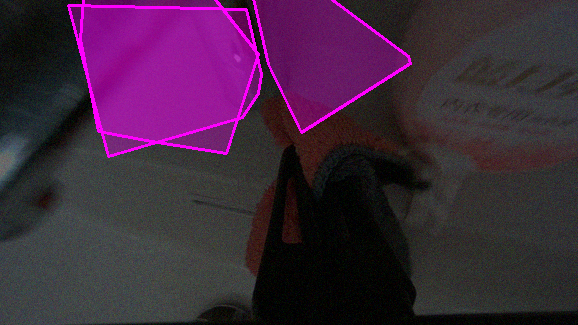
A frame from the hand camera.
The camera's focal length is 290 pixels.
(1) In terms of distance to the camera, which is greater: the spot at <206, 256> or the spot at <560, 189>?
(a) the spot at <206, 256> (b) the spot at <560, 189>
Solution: a
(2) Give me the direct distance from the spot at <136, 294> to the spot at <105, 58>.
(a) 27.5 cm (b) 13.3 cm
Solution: a
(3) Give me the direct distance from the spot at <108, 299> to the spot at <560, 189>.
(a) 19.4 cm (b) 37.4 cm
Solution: b
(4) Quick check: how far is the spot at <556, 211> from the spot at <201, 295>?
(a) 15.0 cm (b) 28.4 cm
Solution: b
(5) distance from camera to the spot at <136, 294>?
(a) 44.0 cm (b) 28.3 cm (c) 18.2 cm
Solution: b
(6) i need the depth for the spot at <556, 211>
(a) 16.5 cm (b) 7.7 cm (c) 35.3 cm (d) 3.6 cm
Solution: a
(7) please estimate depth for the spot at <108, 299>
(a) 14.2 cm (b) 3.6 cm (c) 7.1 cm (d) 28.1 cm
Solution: d
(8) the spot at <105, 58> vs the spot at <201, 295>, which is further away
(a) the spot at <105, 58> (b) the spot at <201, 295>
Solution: b
